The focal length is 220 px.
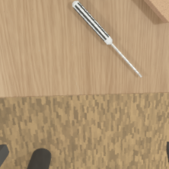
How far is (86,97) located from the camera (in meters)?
1.05

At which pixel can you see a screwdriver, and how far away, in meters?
[98,30], 0.351 meters

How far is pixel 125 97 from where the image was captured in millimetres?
1051

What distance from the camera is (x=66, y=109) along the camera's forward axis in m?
1.06

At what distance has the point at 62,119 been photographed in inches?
42.02
